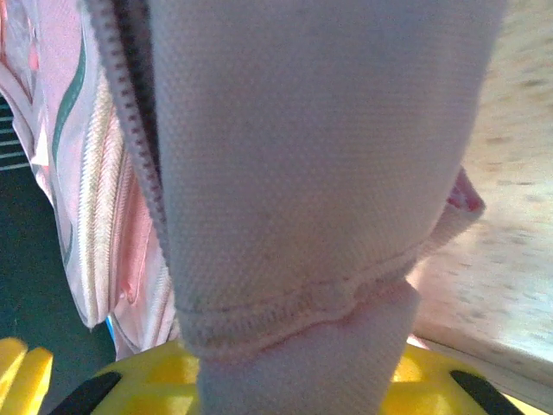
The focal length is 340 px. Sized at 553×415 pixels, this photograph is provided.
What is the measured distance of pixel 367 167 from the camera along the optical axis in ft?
0.209

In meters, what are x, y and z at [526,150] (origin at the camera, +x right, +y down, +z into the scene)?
(0.079, -0.019, 0.107)

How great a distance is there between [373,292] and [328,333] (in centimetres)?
1.4

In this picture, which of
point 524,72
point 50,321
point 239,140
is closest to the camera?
point 239,140

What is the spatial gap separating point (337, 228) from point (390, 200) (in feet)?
0.043

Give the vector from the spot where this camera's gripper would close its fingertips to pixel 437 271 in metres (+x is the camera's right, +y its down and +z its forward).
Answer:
(0.064, -0.009, 0.046)

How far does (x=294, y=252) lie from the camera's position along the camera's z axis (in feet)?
0.200

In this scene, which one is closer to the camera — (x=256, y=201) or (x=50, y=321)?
(x=256, y=201)

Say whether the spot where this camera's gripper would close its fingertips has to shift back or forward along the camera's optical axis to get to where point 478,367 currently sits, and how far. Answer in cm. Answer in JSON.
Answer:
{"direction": "forward", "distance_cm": 4.1}

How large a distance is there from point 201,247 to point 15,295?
60.5 cm

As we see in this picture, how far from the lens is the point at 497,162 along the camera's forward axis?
0.113 m

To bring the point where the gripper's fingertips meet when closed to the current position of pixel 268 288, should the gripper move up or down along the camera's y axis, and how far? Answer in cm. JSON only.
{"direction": "up", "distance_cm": 2.1}

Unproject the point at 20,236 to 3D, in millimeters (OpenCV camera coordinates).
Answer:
(-399, 39, 518)

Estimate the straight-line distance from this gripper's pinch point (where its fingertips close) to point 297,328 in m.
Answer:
0.035

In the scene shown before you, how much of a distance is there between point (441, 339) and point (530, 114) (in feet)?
0.315

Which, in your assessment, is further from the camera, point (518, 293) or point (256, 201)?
point (518, 293)

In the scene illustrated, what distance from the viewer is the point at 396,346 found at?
2.53 inches

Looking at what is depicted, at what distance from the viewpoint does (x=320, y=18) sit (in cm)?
5.6

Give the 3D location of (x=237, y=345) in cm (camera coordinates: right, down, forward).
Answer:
(-0.7, 2.3, 5.7)

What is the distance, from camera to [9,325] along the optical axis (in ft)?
1.632

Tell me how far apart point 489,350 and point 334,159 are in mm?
122

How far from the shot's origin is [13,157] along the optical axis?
1.705 feet

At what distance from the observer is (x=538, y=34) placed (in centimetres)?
9.7

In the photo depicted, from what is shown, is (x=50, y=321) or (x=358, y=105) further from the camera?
(x=50, y=321)

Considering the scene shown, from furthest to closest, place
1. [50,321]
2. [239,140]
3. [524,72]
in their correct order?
[50,321]
[524,72]
[239,140]

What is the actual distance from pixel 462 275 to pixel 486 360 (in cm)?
3.7

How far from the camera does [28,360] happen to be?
0.275 metres
